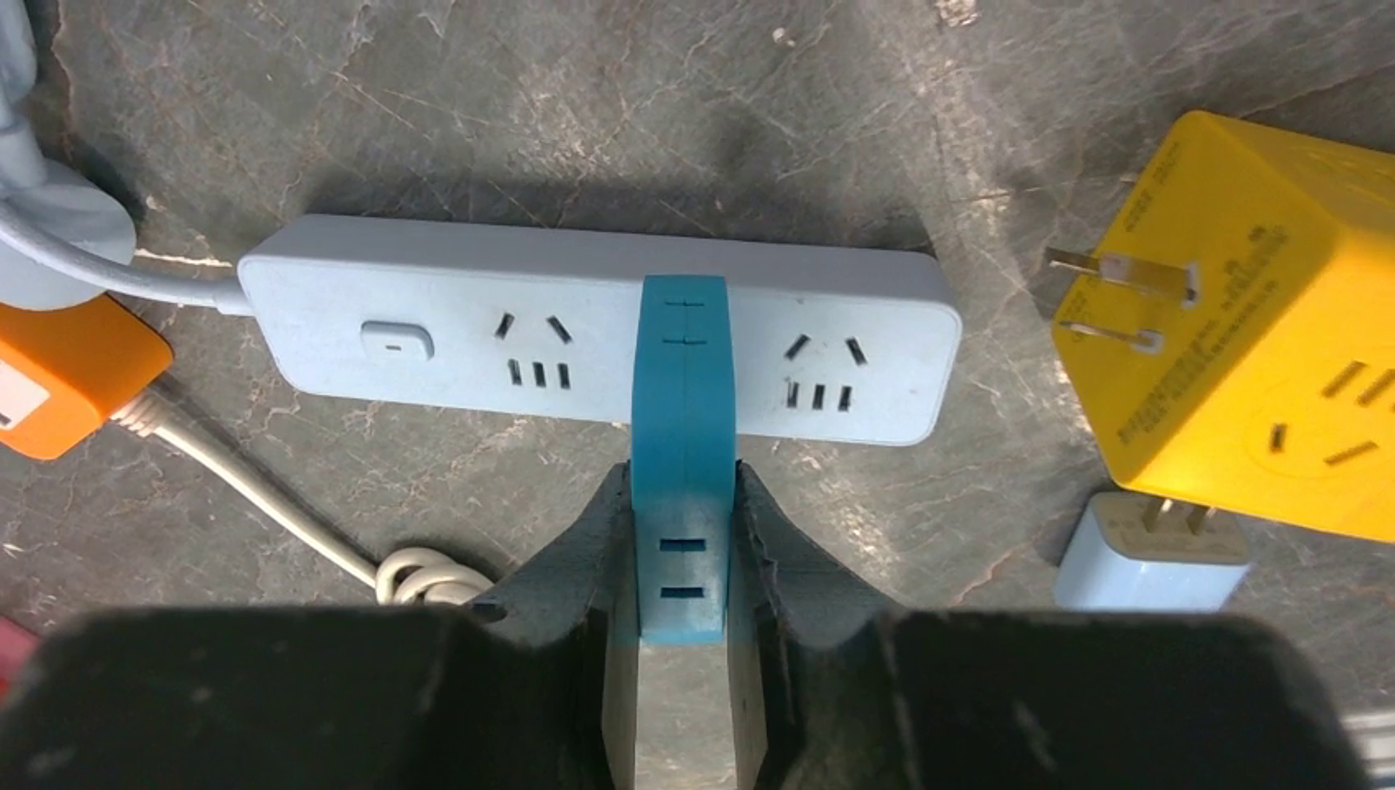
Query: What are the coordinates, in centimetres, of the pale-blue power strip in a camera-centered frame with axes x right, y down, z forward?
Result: [-6.2, -1.5, 17.6]
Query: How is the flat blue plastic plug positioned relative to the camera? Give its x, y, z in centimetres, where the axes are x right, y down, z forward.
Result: [-0.2, -0.1, 11.3]
